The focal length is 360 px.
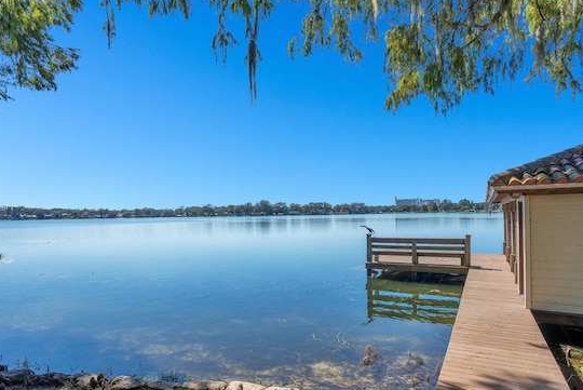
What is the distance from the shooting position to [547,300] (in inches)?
226

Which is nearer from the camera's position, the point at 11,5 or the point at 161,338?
the point at 11,5

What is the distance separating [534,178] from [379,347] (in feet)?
12.4

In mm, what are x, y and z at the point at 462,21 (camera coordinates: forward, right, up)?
(5794, 2743, 2771)

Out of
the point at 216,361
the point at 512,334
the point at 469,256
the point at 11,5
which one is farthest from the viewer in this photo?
the point at 469,256

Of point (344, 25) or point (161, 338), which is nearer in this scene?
point (344, 25)

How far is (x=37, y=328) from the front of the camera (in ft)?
27.2

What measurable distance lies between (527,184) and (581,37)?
263cm

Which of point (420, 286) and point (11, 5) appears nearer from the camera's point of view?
point (11, 5)

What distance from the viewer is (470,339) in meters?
4.78

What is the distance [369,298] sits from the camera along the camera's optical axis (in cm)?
1039

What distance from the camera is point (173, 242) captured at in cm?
3108

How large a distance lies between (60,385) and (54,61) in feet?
15.9

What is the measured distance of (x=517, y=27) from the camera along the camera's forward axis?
19.9 feet

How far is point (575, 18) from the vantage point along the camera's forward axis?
5.36 meters

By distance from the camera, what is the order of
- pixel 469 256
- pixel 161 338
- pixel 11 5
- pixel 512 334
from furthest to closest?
pixel 469 256 > pixel 161 338 > pixel 512 334 > pixel 11 5

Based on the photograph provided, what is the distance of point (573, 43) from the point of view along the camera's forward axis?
5.84m

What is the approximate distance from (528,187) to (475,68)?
7.40 ft

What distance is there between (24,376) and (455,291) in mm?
10375

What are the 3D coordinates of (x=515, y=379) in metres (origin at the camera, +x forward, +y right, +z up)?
(3.56, 2.30, -1.90)

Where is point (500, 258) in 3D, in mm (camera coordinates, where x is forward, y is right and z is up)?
(12425, 7383, -2263)

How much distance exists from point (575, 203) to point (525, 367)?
3094 mm

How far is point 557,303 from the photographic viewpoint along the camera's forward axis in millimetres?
5663
